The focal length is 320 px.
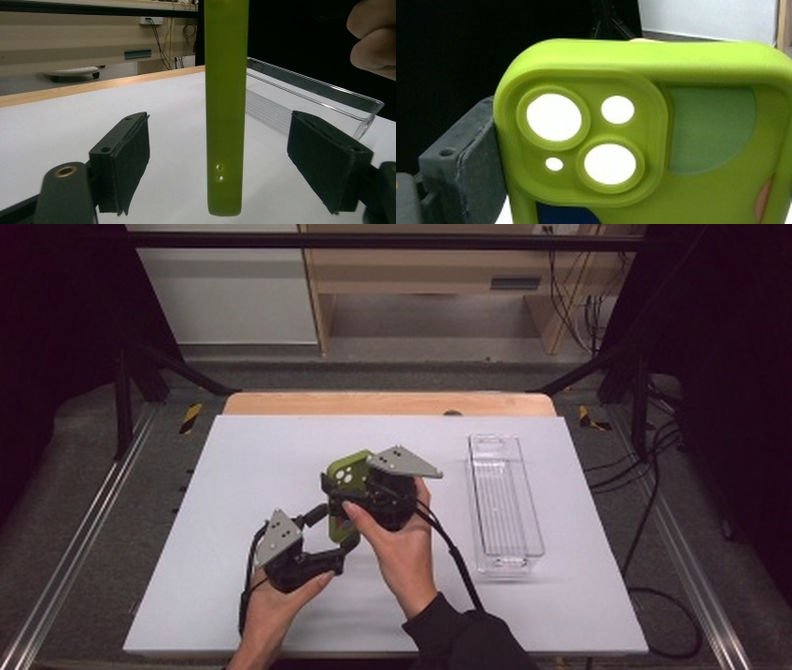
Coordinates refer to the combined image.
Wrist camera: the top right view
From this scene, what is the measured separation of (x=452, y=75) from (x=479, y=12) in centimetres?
26.8

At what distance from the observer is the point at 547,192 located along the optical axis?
0.279ft

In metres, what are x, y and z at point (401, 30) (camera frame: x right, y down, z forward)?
(-0.635, -0.272, 1.079)

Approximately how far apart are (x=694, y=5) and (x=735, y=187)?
1626 millimetres

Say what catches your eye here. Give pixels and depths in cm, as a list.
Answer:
- phone case (688, 133): 7.7 cm

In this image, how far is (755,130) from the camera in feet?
0.246

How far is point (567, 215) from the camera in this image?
9.0 centimetres

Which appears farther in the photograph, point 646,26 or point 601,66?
point 646,26

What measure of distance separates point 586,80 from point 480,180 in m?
0.032

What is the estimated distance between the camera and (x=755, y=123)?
0.074 meters

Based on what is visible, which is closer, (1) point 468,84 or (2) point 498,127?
(2) point 498,127

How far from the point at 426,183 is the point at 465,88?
134.7 centimetres

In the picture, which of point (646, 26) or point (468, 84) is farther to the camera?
point (646, 26)

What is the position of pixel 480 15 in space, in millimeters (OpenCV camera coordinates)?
(-446, -383, 1271)

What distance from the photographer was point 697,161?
80mm

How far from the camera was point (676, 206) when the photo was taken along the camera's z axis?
0.282ft

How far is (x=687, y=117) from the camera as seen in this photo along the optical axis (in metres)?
0.075

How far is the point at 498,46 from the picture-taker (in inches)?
53.85
